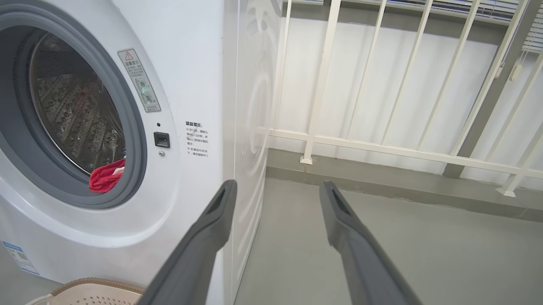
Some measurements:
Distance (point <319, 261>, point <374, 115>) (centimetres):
78
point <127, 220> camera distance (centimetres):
38
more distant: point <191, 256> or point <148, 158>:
point <148, 158>
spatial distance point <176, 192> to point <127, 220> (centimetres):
15
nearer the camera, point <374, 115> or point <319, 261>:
point <319, 261>
